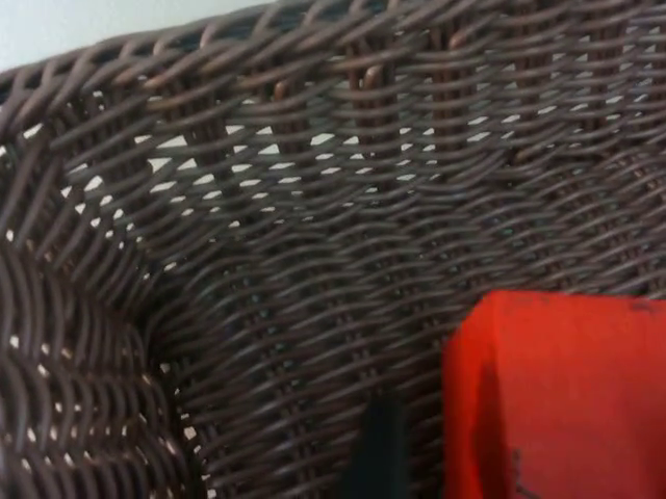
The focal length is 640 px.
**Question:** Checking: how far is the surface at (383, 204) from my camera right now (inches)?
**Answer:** About 7.7 in

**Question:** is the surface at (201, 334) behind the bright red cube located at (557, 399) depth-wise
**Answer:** Yes

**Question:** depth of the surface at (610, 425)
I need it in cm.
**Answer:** About 11.7 cm

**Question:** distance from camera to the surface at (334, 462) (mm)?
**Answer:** About 164 mm

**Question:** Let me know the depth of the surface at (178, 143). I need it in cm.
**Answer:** About 16.2 cm

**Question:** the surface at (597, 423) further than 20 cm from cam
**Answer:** No

